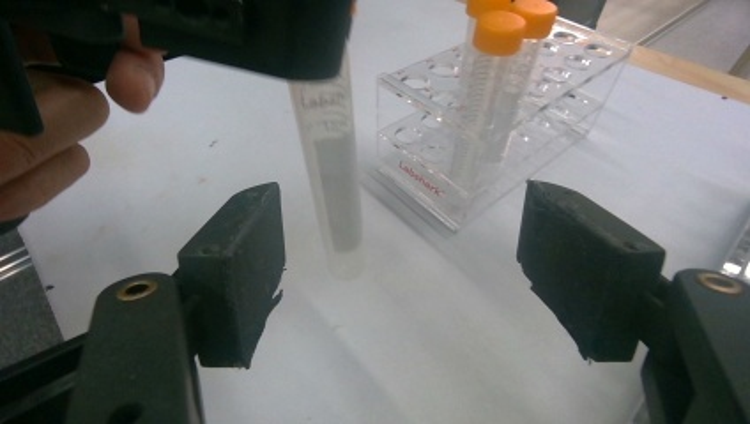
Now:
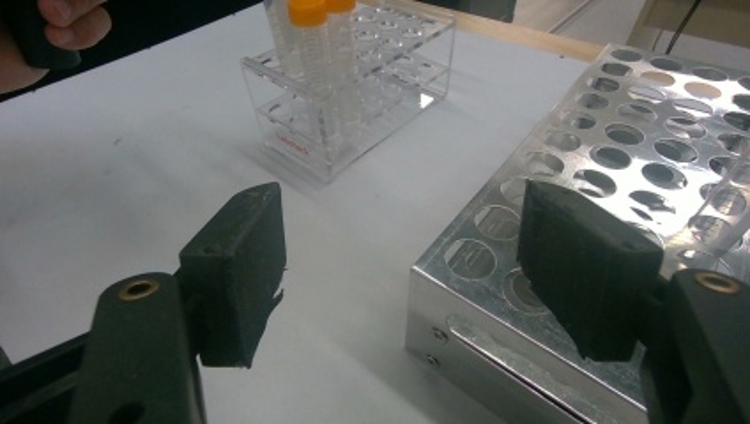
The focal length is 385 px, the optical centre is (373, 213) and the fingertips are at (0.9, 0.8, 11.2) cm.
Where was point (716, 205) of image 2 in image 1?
out of view
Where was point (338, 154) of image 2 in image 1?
[473, 199]
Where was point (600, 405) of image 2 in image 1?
out of view
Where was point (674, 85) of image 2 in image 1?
out of view
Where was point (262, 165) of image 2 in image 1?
[377, 196]
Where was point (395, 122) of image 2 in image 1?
[536, 164]
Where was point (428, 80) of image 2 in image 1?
[580, 118]
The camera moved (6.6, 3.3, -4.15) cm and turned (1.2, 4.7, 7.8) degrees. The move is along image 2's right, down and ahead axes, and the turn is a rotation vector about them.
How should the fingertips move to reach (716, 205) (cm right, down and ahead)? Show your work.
Same point in image 1: out of view, so can't triangulate
Depth ~ 16.0 cm
Right of the camera = (x - centre x) * depth / focal length = (716 - 373) * 16.0 / 385 = 14.3 cm
Down from the camera = (y - centre y) * depth / focal length = (205 - 213) * 16.0 / 385 = -0.3 cm
Offset = (right, down, depth) - fingertips = (14.3, -0.3, 16.0) - (0.9, 0.8, 11.2) = (13.4, -1.1, 4.8) cm
Would the fingertips close on that exact spot? no
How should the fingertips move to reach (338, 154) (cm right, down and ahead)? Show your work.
Same point in image 1: (473, 199)
Lens distortion: small
With the camera's turn undone = (473, 199) rotated by (-1.2, -4.7, -7.8) degrees = (438, 196)
Shift in x = 438 - 338 = 100 px
Pixels from centre = 438 - 373 = 65 px
Depth = (focal length * move right - pixels from centre * move ahead) / shift = (385 * 6.6 - 65 * (-4.15)) / 100 = (2541 - (-269.75)) / 100 = 2810.75 / 100 = 28.1 cm
Right of the camera = (x - centre x) * depth / focal length = (338 - 373) * 28.1 / 385 = -2.6 cm
Down from the camera = (y - centre y) * depth / focal length = (154 - 213) * 28.1 / 385 = -4.3 cm
Offset = (right, down, depth) - fingertips = (-2.6, -4.3, 28.1) - (0.9, 0.8, 11.2) = (-3.5, -5.1, 16.9) cm
Would the fingertips close on that exact spot? no
